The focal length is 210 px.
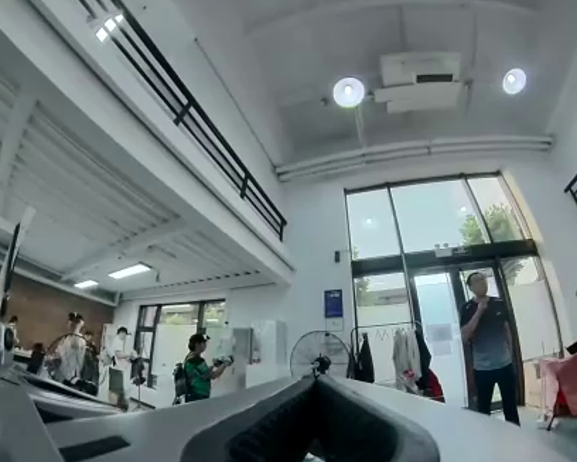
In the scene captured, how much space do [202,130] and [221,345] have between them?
3070 millimetres

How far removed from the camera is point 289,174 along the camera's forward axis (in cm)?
469.8

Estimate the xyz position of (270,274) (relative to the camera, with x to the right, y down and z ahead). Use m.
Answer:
(-0.288, 0.684, 3.352)

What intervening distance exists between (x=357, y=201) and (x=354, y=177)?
1.711 ft

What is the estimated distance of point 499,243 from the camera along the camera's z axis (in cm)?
271.8

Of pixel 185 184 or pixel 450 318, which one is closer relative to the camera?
pixel 185 184

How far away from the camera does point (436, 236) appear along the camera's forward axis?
3329mm

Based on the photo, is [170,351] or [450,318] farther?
[170,351]

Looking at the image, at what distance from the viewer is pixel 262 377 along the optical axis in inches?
100.43

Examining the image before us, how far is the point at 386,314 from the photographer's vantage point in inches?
117.46

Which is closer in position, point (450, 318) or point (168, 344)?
point (450, 318)

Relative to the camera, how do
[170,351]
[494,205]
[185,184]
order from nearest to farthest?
[185,184]
[494,205]
[170,351]

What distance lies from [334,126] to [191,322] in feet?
17.741

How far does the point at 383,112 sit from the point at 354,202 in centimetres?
207.7

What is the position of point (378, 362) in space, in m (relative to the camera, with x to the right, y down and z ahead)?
(1.293, 1.902, 2.563)

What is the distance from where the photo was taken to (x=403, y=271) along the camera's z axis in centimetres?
322.5

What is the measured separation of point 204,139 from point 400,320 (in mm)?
3806

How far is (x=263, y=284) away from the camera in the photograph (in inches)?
154.13

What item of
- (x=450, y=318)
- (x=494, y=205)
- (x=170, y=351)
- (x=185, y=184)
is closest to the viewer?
(x=185, y=184)

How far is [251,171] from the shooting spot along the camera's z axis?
12.436ft

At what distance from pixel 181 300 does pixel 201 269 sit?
1560 mm

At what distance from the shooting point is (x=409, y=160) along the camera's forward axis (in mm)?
3988

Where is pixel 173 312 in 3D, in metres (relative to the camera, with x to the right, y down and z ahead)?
(-2.909, 1.903, 4.823)
